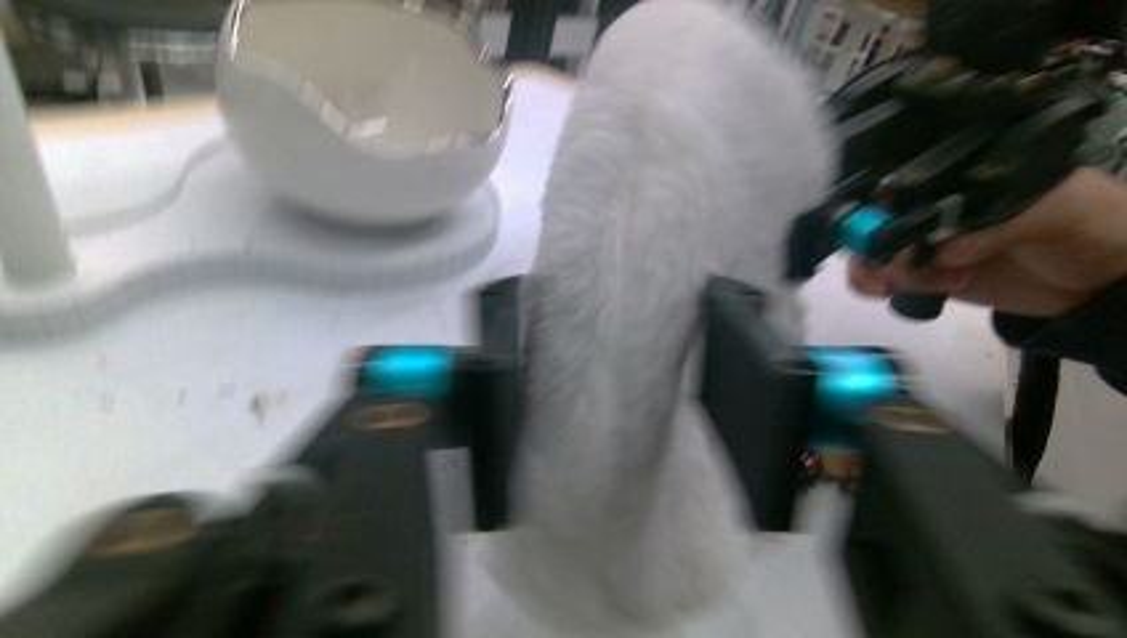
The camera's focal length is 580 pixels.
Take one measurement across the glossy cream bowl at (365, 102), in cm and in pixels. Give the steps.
Actual size ≈ 12.8 cm
Edge pixels: (224, 112), (509, 112)
Size in the image = 509 − 224 = 285 px
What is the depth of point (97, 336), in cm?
22.0
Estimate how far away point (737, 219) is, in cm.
12.3
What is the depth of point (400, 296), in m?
0.28
